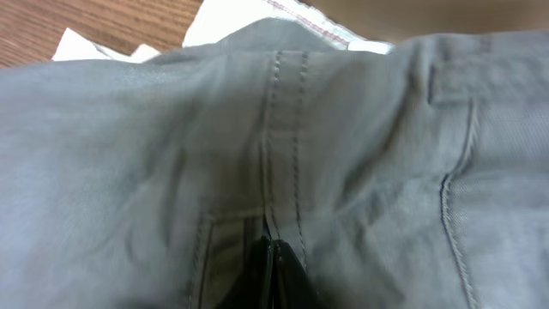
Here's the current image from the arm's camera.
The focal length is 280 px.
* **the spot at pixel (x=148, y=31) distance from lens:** 0.198 m
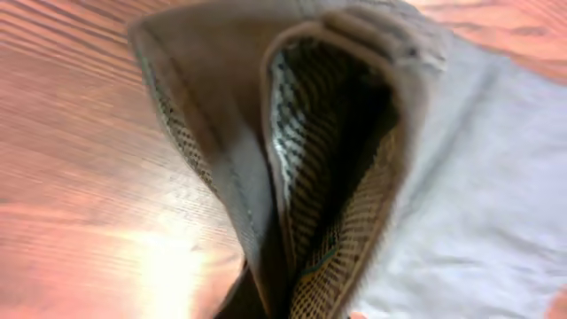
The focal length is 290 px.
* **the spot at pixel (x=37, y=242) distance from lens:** 0.249 m
